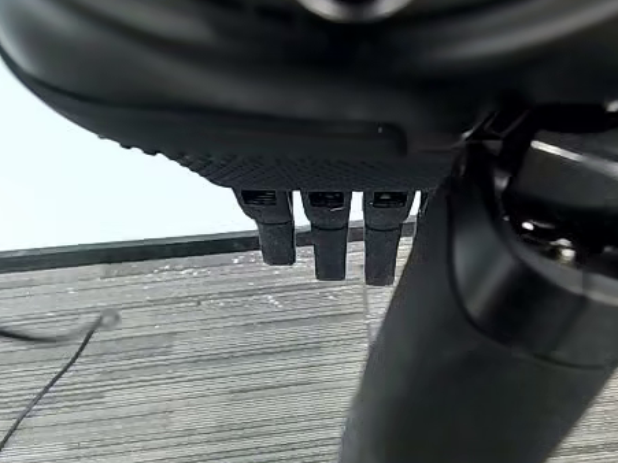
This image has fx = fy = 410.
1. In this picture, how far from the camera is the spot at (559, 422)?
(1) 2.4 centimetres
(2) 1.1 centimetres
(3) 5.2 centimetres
3
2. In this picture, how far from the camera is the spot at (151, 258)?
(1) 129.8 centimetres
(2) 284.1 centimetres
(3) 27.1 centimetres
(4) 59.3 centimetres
4
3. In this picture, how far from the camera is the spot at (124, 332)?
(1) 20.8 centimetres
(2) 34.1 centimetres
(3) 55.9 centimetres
3
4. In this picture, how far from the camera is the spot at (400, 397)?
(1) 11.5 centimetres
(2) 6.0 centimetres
2
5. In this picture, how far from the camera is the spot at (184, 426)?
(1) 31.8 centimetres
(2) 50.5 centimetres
2
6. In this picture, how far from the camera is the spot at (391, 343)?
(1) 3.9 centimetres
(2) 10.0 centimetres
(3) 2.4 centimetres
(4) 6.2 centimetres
4
